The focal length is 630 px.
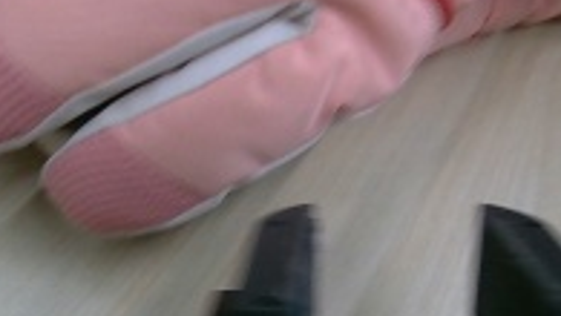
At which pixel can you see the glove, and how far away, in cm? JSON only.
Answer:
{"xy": [208, 4], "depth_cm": 11.3}

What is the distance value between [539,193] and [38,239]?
12.9cm

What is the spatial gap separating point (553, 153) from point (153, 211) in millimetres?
118

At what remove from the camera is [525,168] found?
17.3cm

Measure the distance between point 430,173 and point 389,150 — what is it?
0.013 m

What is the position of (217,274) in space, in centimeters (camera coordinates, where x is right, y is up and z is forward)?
(-1.4, -2.7, 14.3)

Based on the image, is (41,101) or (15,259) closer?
(41,101)

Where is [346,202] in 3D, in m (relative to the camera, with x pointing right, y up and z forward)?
(0.017, -0.012, 0.158)

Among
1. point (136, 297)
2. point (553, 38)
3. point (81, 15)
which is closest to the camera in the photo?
point (81, 15)

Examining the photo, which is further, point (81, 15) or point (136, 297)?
point (136, 297)

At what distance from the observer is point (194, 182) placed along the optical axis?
0.403 ft

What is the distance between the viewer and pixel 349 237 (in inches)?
6.03

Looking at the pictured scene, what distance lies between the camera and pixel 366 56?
12.6 cm

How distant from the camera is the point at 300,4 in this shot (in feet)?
0.391

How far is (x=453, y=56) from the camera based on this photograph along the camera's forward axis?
0.194 meters

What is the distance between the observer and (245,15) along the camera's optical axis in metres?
0.116

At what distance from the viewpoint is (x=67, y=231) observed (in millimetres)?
144
